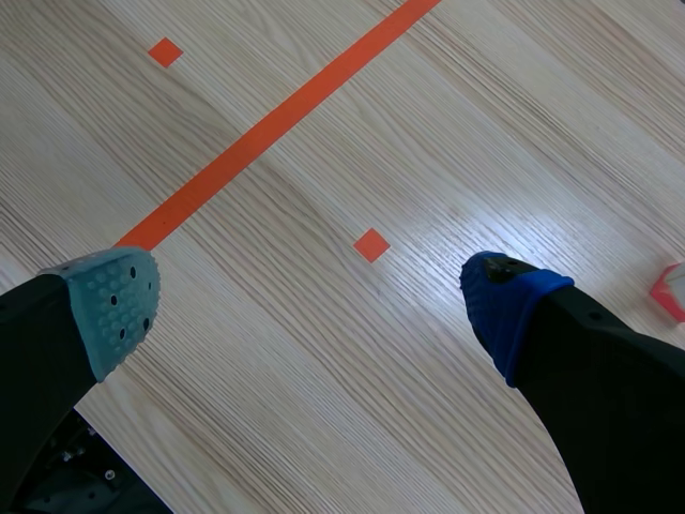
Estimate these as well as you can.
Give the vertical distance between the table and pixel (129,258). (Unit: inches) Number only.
7.4

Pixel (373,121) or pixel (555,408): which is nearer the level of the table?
pixel (373,121)

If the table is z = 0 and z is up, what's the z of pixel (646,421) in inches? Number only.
9.0

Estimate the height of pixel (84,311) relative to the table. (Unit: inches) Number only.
7.7

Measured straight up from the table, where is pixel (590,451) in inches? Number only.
8.4

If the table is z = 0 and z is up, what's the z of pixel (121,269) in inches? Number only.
7.4

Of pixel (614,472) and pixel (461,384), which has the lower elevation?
pixel (461,384)

